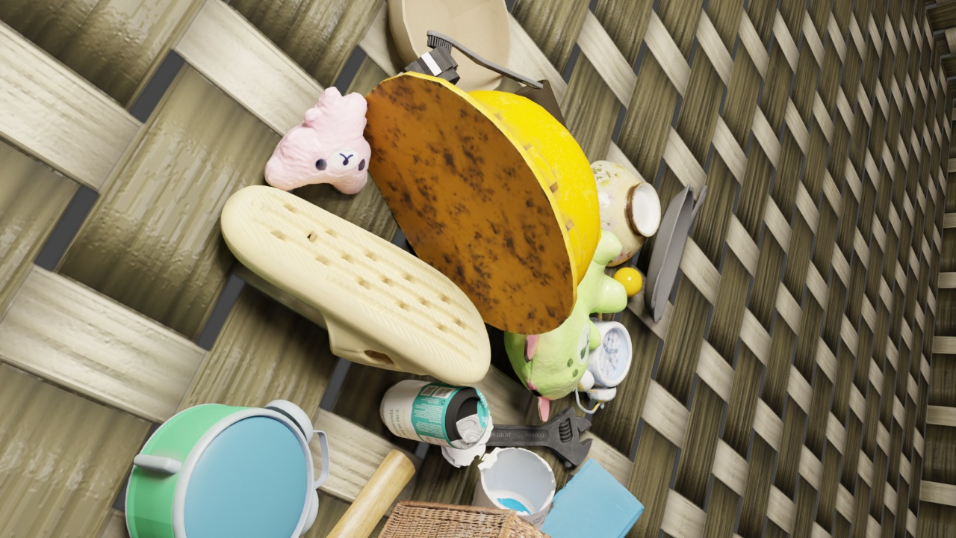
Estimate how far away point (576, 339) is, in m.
0.723
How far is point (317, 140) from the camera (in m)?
0.551
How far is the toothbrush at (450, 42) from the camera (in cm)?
68.8
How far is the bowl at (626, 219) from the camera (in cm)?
91.1
